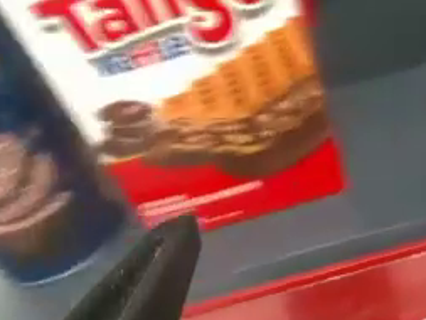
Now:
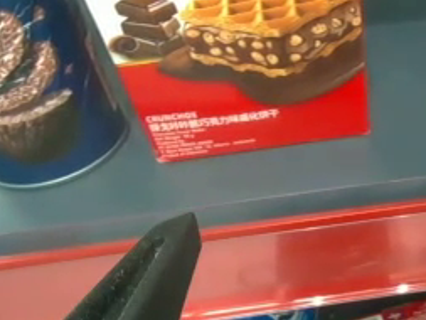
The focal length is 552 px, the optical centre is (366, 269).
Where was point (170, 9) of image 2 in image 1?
[146, 109]
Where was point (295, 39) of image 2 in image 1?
[263, 118]
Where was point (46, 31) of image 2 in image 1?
[42, 144]
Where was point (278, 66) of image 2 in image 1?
[252, 143]
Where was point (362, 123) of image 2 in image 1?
[339, 181]
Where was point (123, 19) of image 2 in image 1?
[107, 124]
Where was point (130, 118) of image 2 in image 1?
[124, 209]
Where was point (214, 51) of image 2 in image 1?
[191, 139]
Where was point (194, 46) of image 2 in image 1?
[172, 137]
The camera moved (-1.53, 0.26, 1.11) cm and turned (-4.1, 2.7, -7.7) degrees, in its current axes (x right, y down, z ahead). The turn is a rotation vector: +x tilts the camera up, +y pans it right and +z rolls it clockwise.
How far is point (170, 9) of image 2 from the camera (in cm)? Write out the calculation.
In image 1: (146, 109)
Lens distortion: small
With the camera's turn undone = (146, 109) rotated by (4.1, -2.7, 7.7) degrees = (137, 30)
Disparity in x = 137 - 170 = -33 px
Pixels from centre = 137 - 366 = -229 px
Depth = (focal length * move right - pixels from centre * move ahead) / disparity = (552 * (-1.53) - (-229) * 1.11) / (-33) = (-844.56 - (-254.19)) / (-33) = -590.37 / (-33) = 17.9 cm
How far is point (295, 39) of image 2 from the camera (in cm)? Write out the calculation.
In image 1: (263, 118)
Lens distortion: small
With the camera's turn undone = (263, 118) rotated by (4.1, -2.7, 7.7) degrees = (258, 58)
Disparity in x = 258 - 295 = -37 px
Pixels from centre = 258 - 366 = -108 px
Depth = (focal length * move right - pixels from centre * move ahead) / disparity = (552 * (-1.53) - (-108) * 1.11) / (-37) = (-844.56 - (-119.88)) / (-37) = -724.68 / (-37) = 19.6 cm
